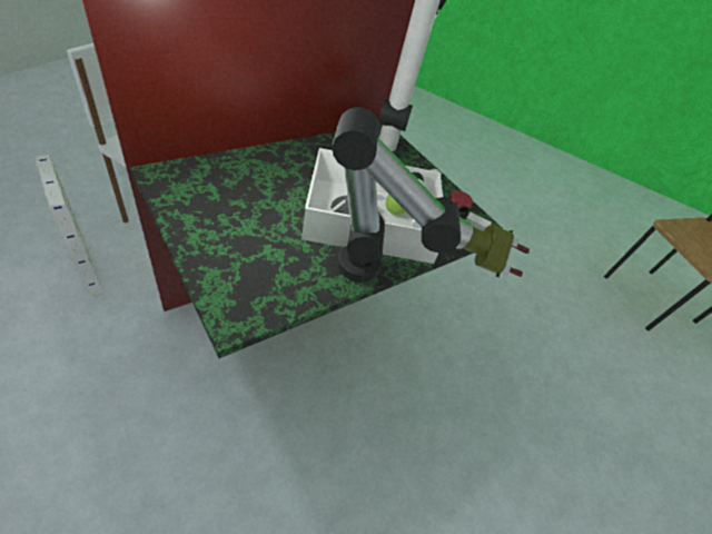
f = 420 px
> Compared with pixel (443, 1), is pixel (324, 5) closer to the camera?
(a) No
(b) Yes
b
> From where this photo was taken, how far away is pixel (381, 445)?
(a) 76cm
(b) 36cm
(c) 163cm
c
> Determine whether pixel (378, 453) is located at a distance greater than 300cm from the camera.
(a) No
(b) Yes
a
> Quick check: how far is pixel (378, 453) from pixel (397, 148)?
(a) 76cm
(b) 117cm
(c) 49cm
b
> What is the depth value of pixel (250, 472)?
(a) 148cm
(b) 23cm
(c) 43cm
(d) 80cm
a
> depth from camera for pixel (397, 148)
(a) 249cm
(b) 158cm
(c) 100cm
(d) 394cm
b
